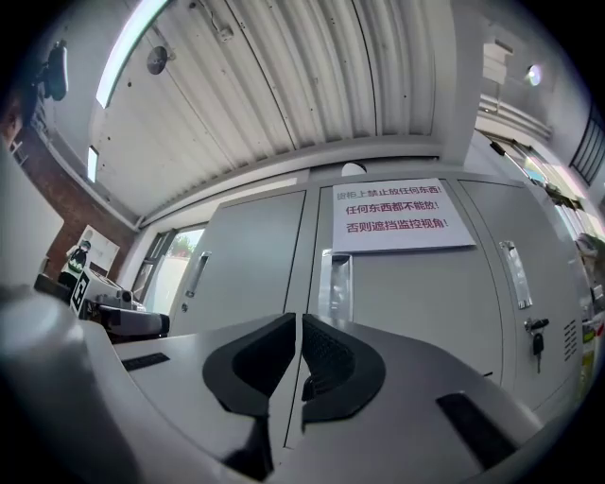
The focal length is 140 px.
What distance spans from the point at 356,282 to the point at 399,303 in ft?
0.184

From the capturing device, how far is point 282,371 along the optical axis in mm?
82

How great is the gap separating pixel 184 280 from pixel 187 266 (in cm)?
3.9

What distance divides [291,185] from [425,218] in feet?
0.902

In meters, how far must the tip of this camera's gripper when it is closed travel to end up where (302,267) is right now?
0.098

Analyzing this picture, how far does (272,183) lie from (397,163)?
1.059 m

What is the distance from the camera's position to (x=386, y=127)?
34.56 inches

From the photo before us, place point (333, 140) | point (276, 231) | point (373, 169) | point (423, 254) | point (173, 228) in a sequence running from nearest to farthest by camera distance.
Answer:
point (423, 254) < point (276, 231) < point (373, 169) < point (333, 140) < point (173, 228)

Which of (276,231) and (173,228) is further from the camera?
(173,228)

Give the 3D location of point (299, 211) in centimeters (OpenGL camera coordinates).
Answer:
(-0.1, 6.1, -26.5)

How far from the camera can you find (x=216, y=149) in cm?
122.5

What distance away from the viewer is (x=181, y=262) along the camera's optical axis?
5.565ft

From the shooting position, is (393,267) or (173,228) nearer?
(393,267)

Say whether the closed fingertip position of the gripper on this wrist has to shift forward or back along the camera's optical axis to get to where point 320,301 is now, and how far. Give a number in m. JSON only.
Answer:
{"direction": "forward", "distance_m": 0.061}

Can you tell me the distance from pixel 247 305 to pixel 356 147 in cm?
121.7

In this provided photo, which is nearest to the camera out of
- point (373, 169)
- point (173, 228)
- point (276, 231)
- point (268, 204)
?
point (276, 231)

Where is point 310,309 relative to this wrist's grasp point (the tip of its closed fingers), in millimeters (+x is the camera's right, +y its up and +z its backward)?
(20, -29, -60)

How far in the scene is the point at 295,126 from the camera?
1.015m

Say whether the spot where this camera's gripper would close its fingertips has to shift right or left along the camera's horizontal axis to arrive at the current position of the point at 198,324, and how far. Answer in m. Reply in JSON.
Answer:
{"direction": "left", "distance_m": 0.176}

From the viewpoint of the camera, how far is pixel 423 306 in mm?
123

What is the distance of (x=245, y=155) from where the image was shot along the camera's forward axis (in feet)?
4.225

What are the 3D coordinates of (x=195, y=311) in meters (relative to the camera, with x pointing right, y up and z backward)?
(-0.199, -0.130, -0.221)

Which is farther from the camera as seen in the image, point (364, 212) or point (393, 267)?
point (364, 212)

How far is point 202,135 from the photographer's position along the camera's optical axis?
3.513ft

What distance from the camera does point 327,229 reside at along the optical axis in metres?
0.222

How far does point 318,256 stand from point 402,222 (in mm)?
135

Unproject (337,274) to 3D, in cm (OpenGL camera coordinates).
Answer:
(4.9, -4.0, -17.8)
